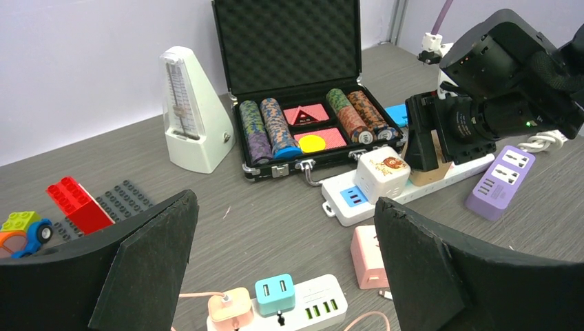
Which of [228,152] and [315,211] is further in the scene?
[228,152]

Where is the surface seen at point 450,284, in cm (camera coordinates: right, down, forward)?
(4.2, 3.1, 7.9)

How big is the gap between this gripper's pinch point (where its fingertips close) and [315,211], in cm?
33.1

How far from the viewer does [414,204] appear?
0.477m

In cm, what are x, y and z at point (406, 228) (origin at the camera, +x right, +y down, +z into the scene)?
(4.2, 2.3, 10.8)

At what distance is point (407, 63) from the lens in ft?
2.683

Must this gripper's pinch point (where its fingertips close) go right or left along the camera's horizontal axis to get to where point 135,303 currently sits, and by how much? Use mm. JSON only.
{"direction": "left", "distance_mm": 44}

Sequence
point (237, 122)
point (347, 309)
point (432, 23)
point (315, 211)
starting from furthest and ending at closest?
point (432, 23) > point (237, 122) > point (315, 211) > point (347, 309)

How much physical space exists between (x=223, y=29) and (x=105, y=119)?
317 mm

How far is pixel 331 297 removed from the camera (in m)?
0.348

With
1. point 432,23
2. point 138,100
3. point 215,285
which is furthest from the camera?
point 432,23

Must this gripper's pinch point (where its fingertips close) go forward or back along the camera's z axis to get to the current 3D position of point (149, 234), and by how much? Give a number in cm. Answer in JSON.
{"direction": "back", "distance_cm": 5.1}

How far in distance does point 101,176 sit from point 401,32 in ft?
2.941

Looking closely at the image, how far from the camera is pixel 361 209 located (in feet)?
1.435

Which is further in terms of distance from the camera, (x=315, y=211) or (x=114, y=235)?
(x=315, y=211)

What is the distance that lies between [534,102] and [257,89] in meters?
0.493

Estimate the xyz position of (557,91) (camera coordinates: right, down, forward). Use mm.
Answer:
(226, -64, 251)

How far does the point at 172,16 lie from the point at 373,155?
48.0cm

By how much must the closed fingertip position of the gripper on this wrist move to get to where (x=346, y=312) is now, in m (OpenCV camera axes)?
(0.065, 0.149, 0.190)

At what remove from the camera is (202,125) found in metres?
0.492

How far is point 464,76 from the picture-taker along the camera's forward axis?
27.8 centimetres

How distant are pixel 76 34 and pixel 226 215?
1.379 feet

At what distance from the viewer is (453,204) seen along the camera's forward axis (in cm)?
47.7

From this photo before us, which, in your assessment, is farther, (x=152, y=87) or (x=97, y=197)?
(x=152, y=87)

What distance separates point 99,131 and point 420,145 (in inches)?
25.05

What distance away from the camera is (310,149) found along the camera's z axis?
531 millimetres

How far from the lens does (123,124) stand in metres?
0.658
